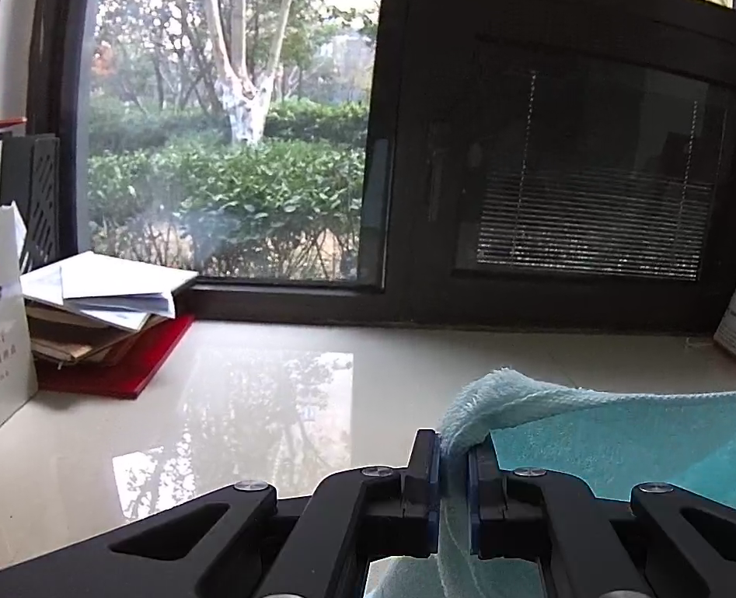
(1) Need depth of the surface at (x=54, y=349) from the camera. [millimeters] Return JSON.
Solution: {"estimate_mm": 662}
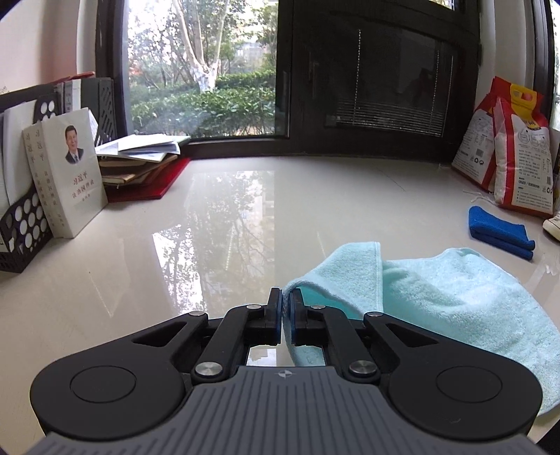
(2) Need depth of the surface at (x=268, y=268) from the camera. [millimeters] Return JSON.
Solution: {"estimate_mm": 352}
